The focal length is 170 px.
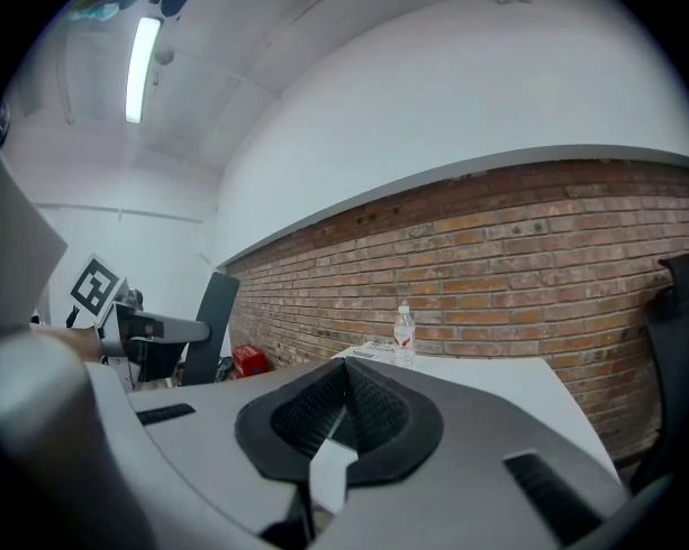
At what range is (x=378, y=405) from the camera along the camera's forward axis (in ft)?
0.23

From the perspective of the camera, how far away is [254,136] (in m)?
1.57

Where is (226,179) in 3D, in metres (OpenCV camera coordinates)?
(-1.860, -1.515, 2.153)

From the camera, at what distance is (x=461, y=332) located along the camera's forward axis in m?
0.54

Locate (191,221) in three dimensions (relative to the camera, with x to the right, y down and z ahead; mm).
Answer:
(-2365, -825, 2043)

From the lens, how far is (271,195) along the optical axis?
112.2cm

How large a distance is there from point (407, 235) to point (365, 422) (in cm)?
70.4

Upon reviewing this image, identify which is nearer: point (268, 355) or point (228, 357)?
point (268, 355)

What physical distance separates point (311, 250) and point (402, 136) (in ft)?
2.53

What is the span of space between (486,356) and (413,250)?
49.5 cm

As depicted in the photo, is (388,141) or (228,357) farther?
(228,357)

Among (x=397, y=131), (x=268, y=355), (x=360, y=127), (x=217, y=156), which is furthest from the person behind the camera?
(x=217, y=156)

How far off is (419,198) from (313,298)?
0.79m

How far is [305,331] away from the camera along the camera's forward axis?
1066 millimetres

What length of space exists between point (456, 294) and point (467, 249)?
0.17 meters

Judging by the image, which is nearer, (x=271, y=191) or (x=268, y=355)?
(x=271, y=191)

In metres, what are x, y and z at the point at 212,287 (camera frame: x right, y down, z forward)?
(-0.202, 0.020, 0.223)

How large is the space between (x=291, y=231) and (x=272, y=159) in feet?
2.29

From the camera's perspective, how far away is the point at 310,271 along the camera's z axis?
1041mm

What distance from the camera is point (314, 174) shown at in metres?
0.84

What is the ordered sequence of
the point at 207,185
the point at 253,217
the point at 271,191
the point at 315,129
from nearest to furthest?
the point at 315,129 → the point at 271,191 → the point at 253,217 → the point at 207,185

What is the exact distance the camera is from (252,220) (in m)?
1.31

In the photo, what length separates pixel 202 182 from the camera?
215.8 centimetres
